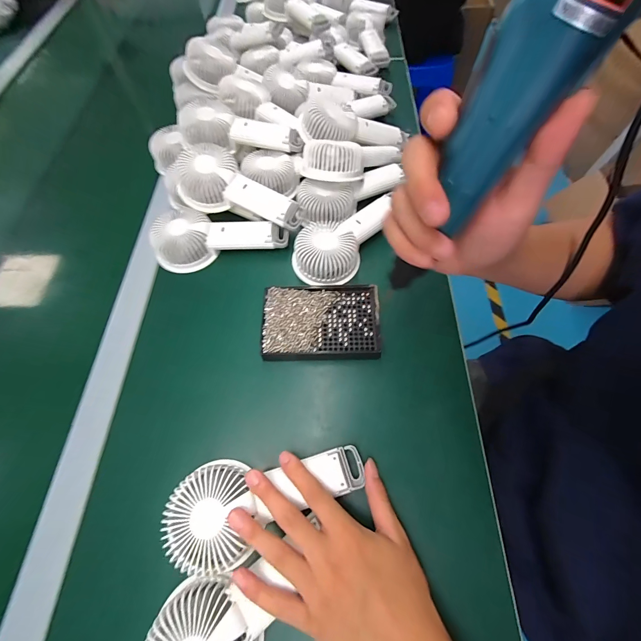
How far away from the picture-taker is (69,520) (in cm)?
147.8

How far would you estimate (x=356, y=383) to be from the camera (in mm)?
348

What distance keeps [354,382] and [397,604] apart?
7.42 inches

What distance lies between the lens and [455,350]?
0.353m

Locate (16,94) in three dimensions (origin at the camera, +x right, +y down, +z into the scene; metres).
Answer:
(-0.817, -0.606, 0.796)

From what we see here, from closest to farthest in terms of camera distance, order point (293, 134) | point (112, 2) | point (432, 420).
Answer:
1. point (432, 420)
2. point (293, 134)
3. point (112, 2)

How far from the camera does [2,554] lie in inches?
44.69

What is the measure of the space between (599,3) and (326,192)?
32.1 centimetres

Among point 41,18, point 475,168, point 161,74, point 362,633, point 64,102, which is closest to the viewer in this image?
point 475,168

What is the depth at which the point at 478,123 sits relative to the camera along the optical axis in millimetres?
149

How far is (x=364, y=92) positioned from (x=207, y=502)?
0.654 metres

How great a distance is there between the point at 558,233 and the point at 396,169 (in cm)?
24.7

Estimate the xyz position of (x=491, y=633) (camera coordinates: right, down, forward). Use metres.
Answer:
(0.135, 0.246, 0.233)

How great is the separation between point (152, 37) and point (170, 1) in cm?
16.6

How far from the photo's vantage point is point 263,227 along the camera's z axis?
40.4 centimetres

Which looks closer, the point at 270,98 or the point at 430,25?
the point at 270,98

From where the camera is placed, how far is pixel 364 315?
0.359 meters

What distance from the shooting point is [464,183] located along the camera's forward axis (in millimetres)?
169

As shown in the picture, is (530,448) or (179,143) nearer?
(530,448)

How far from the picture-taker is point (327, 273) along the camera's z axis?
0.381 m

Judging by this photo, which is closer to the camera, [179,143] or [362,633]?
[362,633]

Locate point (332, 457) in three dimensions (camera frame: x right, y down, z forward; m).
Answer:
(0.012, 0.131, 0.283)

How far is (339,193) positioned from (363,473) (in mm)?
349
